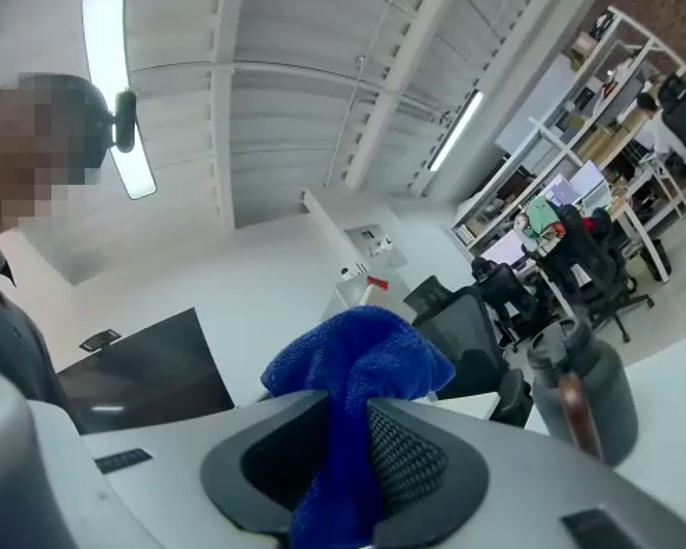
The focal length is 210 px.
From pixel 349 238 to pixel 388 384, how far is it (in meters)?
1.991

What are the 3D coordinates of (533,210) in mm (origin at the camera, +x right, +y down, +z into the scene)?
(1244, -444, 1063)

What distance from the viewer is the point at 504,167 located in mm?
2104

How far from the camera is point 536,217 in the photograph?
3.421 feet

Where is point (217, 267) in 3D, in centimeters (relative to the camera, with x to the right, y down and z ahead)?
(-113.9, -7.5, 175.7)

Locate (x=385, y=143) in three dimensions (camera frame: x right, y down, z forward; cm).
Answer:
(51.2, -162.8, 237.2)

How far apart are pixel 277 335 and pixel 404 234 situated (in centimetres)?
174.6

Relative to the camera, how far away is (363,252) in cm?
199.5

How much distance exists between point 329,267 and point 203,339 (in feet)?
4.379

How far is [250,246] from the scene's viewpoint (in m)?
1.970

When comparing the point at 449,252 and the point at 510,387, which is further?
the point at 449,252

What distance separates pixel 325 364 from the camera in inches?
4.13

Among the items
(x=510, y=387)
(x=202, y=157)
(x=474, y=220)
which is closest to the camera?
(x=510, y=387)

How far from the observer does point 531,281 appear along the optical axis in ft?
5.787

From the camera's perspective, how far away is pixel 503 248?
2.215 metres

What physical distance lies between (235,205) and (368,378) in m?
2.393

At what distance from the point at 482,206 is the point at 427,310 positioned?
2913 mm

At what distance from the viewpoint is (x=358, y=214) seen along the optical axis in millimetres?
2305

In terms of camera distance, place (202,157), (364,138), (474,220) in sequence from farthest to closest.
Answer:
1. (474,220)
2. (364,138)
3. (202,157)

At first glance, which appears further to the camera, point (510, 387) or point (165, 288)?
point (165, 288)

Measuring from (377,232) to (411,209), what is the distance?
1.243 metres

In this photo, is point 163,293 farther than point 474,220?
No

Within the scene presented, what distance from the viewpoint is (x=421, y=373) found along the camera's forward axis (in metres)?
0.109
